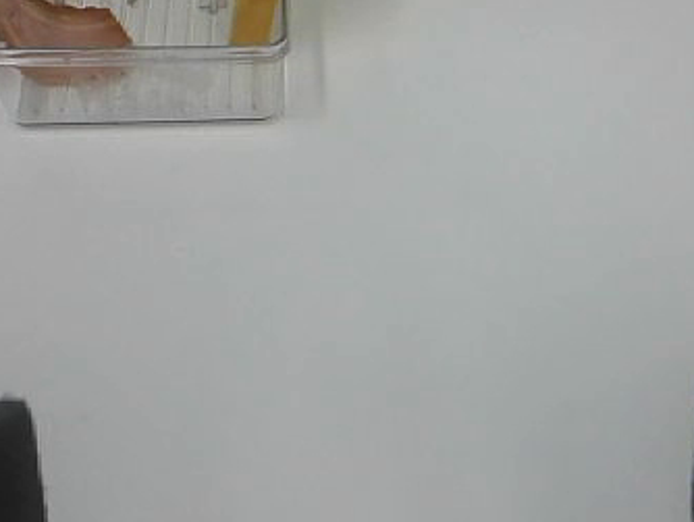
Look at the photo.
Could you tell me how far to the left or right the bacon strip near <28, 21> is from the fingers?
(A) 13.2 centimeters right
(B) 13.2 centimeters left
(B) 13.2 centimeters left
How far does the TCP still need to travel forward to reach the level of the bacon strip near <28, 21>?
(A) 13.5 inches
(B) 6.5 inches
(A) 13.5 inches
